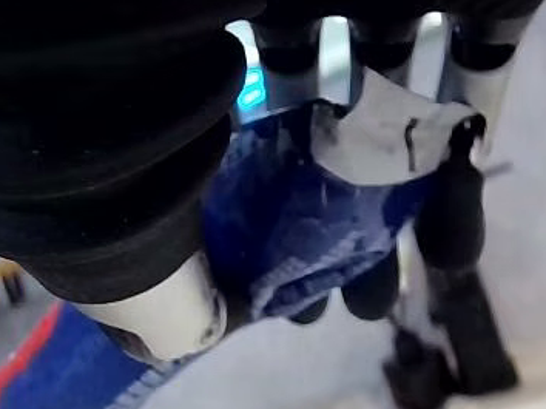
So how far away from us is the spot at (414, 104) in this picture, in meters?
0.098 m.

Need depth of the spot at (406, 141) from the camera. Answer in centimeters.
10.1 cm.

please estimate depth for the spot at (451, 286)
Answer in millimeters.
387 mm.

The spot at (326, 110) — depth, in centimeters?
9.5 cm.

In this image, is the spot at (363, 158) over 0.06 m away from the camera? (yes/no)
Yes.

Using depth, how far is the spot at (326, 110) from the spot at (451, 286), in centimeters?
33.6 cm.

